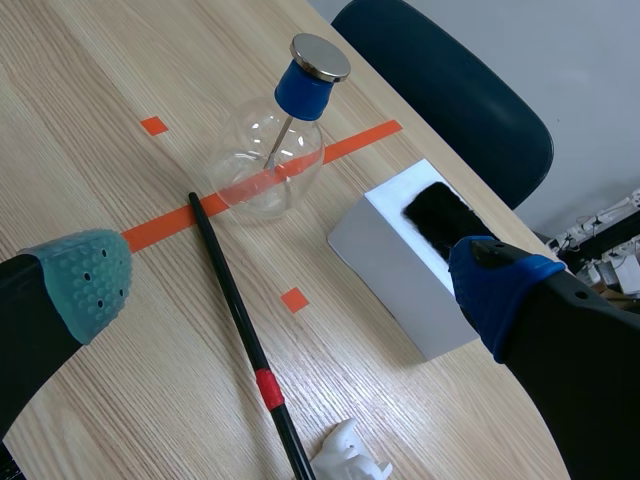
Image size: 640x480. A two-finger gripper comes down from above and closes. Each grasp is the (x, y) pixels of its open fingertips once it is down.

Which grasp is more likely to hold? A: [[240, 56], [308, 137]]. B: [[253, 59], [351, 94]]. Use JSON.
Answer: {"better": "B", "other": "slips"}

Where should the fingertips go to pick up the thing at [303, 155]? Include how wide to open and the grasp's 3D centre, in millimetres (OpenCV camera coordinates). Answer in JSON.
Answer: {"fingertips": [[257, 69], [349, 110]], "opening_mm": 76, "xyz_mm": [-16, -112, 296]}

